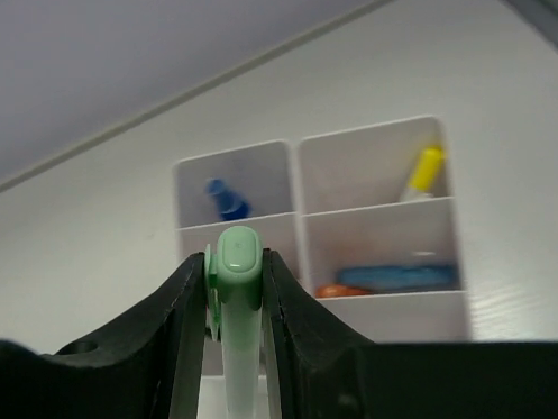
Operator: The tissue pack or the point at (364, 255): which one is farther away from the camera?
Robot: tissue pack not found
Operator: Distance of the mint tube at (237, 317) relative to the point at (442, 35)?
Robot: 18.4 in
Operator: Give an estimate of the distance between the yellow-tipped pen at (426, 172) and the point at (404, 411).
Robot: 11.3 in
